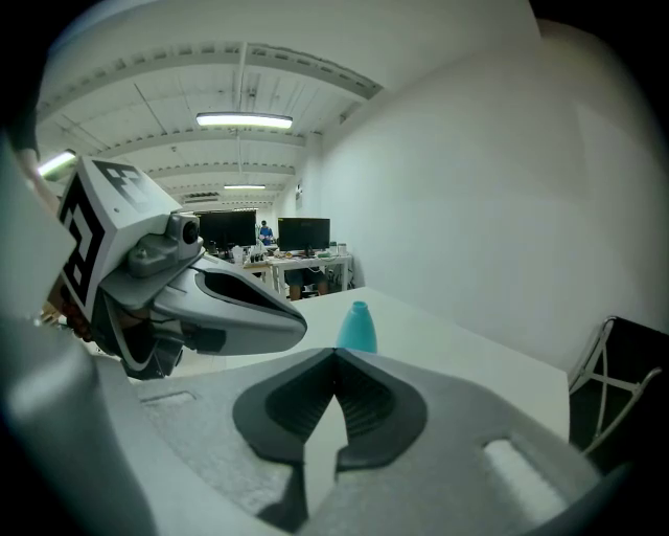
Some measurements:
which one is more distant the spot at (340, 221) or the spot at (233, 229)
spot at (340, 221)

Could you check which is nearer to the camera, the spot at (348, 174) or the spot at (317, 155)?
spot at (348, 174)

hey which is further back, the spot at (411, 217) or the spot at (363, 127)
spot at (363, 127)

how about the spot at (287, 157), is it farther than 2m from the camera
(yes/no)
Yes.

Give the 3D distance separating the spot at (348, 174) and the spot at (233, 229). Measure in m. No need to be exact. Digits only.
1.5

how far the spot at (317, 155) from the spot at (340, 221)
Measure in m. No need to be exact. Digits only.
1.4

